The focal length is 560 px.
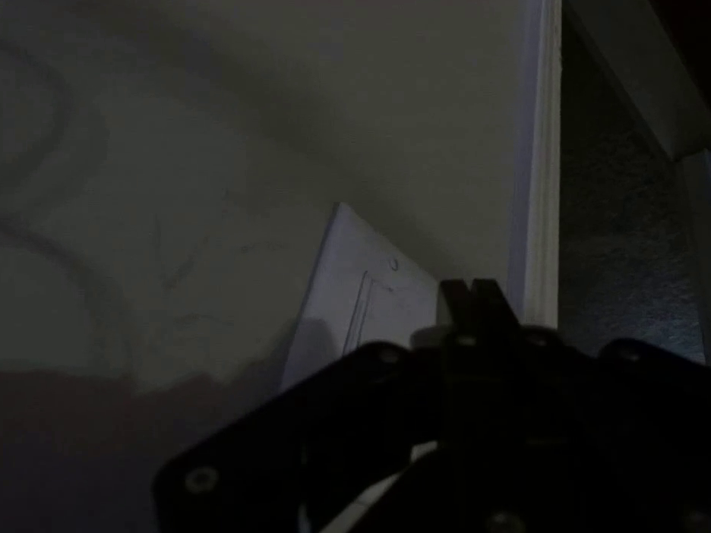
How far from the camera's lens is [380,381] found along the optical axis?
111 millimetres

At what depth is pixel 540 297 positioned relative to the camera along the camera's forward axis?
1.275 feet

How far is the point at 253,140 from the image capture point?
10.53 inches

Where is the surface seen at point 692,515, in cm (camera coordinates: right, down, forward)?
(4.2, 3.1, 6.9)

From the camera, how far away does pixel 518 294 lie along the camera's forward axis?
37.0cm

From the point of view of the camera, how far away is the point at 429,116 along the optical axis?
375 millimetres

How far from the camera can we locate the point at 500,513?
7.0 centimetres

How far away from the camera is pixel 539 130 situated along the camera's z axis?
0.458 meters

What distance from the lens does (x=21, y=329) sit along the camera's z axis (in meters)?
0.186

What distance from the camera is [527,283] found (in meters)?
0.374
